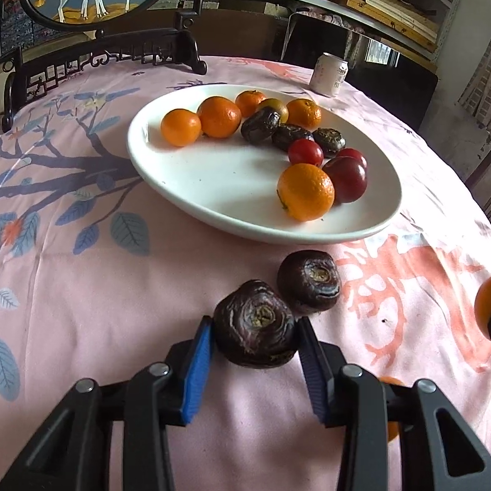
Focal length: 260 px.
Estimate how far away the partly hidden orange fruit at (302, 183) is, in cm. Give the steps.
True span ~ 3.9 cm
Edges: (294, 164), (317, 218)
Apparent span = sqrt((317 - 294)**2 + (218 - 164)**2) = 59 px
Distance from the camera = focal length * true span / apparent span = 260 * 3.9 / 59 = 17.2 cm
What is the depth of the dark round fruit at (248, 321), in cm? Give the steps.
True span ~ 4.1 cm
Edges: (228, 294), (282, 365)
Apparent span = sqrt((282 - 228)**2 + (365 - 294)**2) = 89 px
Distance from the camera = focal length * true span / apparent span = 260 * 4.1 / 89 = 12.0 cm
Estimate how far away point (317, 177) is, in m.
0.157
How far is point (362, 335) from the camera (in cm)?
14.8
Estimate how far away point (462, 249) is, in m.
0.211
